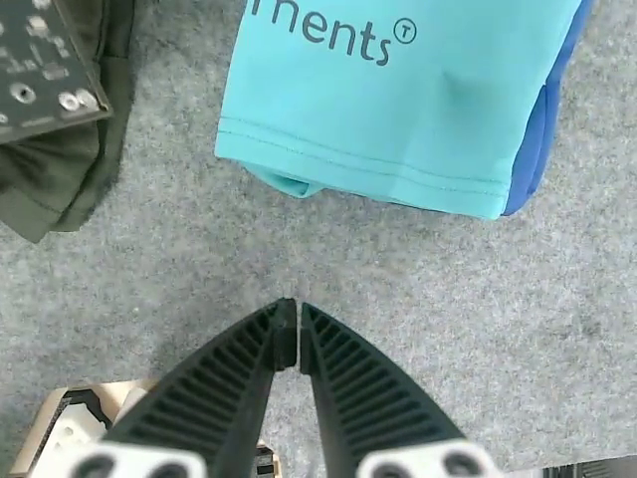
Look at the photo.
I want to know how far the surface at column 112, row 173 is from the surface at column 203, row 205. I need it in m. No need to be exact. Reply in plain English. As the crow flies, the surface at column 112, row 173 to the surface at column 203, row 205 is 0.05 m.
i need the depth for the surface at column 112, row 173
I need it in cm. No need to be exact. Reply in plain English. From the lens, the surface at column 112, row 173 is about 23 cm away.
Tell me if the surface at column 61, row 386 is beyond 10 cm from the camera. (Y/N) Y
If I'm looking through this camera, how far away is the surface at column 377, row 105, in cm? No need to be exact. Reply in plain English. The surface at column 377, row 105 has a depth from the camera of 21 cm.
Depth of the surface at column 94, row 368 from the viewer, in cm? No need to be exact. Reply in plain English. The estimated depth of the surface at column 94, row 368 from the camera is 25 cm.
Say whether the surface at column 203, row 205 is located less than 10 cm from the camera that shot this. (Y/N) N
